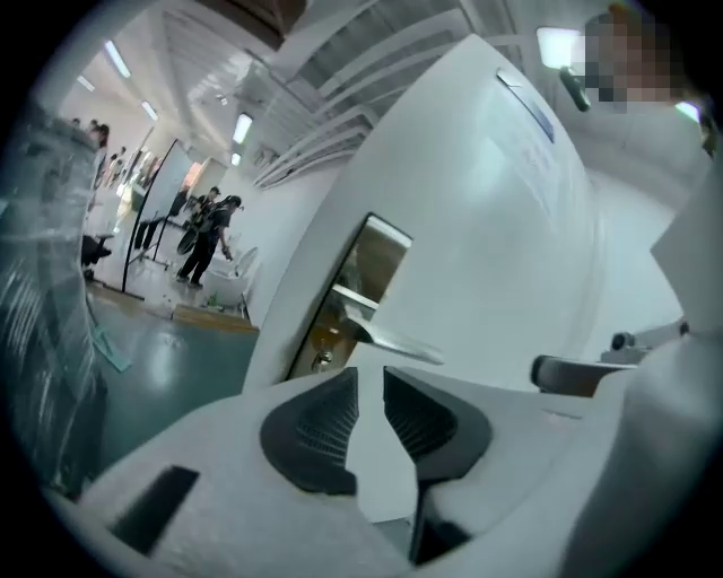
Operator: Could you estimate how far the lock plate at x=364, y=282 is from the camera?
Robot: Roughly 8.2 in
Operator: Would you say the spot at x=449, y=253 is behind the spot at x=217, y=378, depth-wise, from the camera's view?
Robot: No
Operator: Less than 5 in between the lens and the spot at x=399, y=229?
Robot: No
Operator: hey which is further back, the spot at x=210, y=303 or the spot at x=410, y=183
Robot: The spot at x=210, y=303
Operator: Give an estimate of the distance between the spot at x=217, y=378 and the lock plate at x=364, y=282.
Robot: Roughly 69.6 in
